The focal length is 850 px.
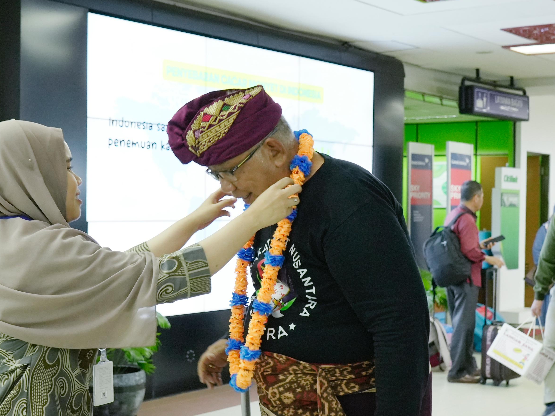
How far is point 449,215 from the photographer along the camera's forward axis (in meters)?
7.72

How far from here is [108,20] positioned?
247 inches

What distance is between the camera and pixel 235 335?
2079 millimetres

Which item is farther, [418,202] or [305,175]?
[418,202]

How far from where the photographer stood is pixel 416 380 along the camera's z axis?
1.73m

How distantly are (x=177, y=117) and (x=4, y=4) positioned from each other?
4272 millimetres

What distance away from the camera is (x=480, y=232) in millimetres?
11487

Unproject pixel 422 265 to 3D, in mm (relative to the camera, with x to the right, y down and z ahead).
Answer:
(1678, 668, 9932)

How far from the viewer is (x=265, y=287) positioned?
191 cm

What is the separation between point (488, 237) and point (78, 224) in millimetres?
5827

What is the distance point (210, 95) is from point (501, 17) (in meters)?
6.41

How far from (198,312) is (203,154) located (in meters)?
5.23

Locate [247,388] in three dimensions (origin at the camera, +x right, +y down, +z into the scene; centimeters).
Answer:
(-7, 42, 198)

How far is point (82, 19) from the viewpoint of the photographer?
6028 millimetres

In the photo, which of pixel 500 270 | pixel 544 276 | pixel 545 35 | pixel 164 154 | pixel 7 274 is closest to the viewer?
pixel 7 274

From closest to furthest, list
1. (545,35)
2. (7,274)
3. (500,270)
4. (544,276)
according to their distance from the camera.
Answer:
(7,274) → (544,276) → (545,35) → (500,270)

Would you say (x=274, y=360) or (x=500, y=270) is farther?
(x=500, y=270)

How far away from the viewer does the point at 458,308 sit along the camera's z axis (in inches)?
287

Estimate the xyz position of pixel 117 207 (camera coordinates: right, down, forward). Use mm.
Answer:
(-1179, 0, 6267)

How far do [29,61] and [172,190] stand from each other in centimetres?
160

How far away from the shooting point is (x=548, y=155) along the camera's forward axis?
527 inches

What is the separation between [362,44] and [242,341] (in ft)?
24.2
